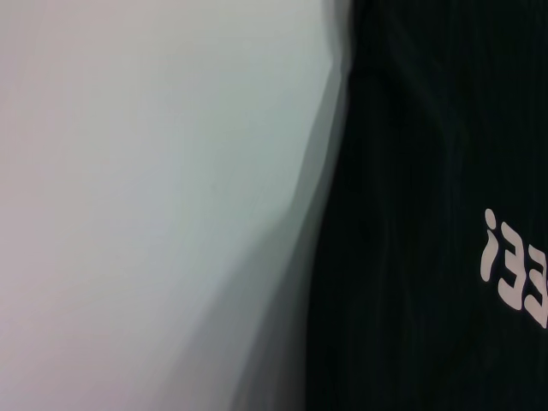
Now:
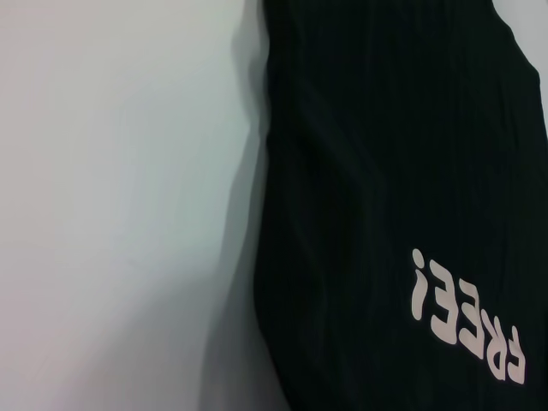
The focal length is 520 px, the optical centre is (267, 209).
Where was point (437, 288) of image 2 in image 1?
[507, 252]
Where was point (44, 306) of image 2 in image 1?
[132, 218]
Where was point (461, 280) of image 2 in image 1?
[530, 246]
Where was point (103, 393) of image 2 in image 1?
[183, 310]
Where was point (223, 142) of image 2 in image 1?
[305, 75]
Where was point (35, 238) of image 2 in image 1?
[125, 151]
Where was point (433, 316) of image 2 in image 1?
[501, 279]
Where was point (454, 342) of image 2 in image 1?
[519, 307]
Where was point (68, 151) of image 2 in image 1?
[158, 67]
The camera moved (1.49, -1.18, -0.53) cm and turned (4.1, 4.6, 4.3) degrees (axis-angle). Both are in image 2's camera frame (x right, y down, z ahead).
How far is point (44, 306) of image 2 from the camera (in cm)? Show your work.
Same point in image 1: (132, 218)
Lens distortion: small
With the camera's turn undone = (132, 218) rotated by (-4.1, -4.6, -4.3) degrees = (88, 268)
Shift in x = 88 - 44 = 44 px
Pixels from centre = 88 - 267 = -179 px
Depth = (focal length × move right - pixels from centre × move ahead) / shift = (520 × 1.49 - (-179) × (-0.53)) / 44 = (774.8 - 94.87) / 44 = 679.93 / 44 = 15.5 cm
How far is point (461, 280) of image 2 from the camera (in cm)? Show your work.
Same point in image 1: (530, 246)
Lens distortion: small
With the camera's turn undone = (530, 246) rotated by (-4.1, -4.6, -4.3) degrees = (484, 264)
Shift in x = 484 - 461 = 23 px
Pixels from centre = 484 - 267 = 217 px
Depth = (focal length × move right - pixels from centre × move ahead) / shift = (520 × 1.49 - 217 × (-0.53)) / 23 = (774.8 - (-115.01)) / 23 = 889.81 / 23 = 38.7 cm
